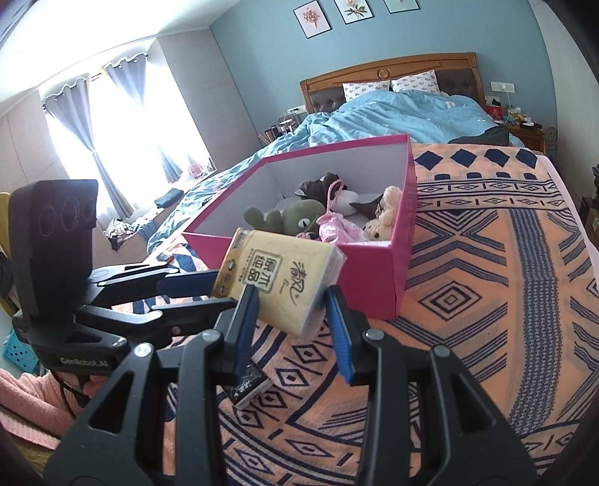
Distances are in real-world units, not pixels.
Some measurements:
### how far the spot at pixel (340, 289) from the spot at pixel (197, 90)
273.7 cm.

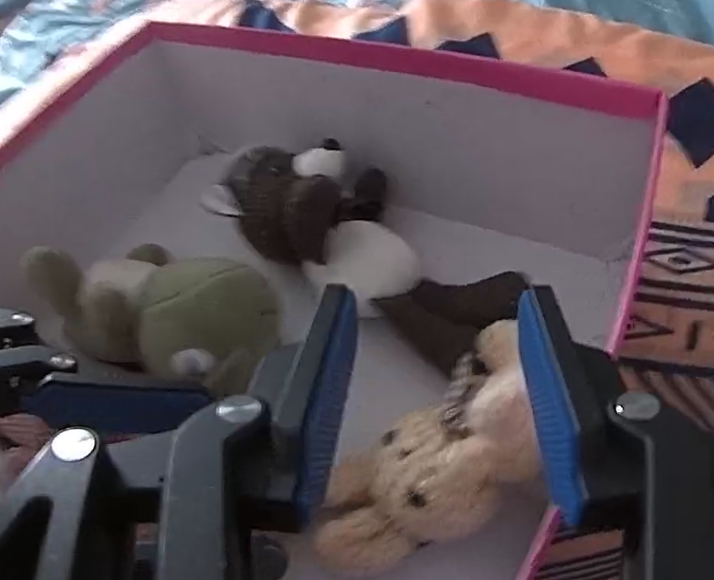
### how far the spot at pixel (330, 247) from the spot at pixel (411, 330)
4.8 cm.

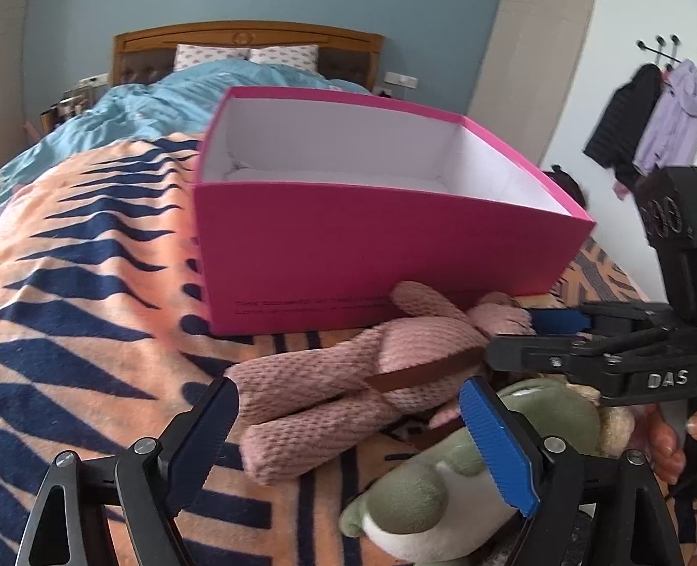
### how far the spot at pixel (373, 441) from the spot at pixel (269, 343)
8.6 cm.

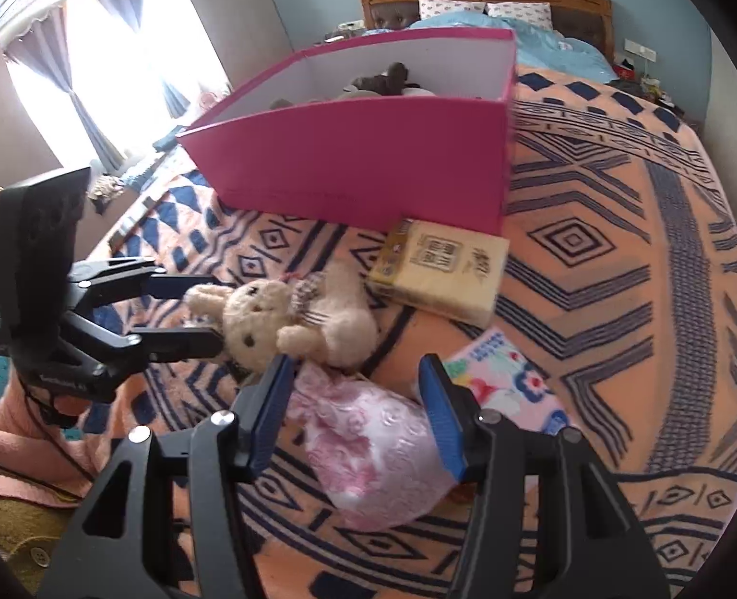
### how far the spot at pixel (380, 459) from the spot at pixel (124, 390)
23.5 cm.

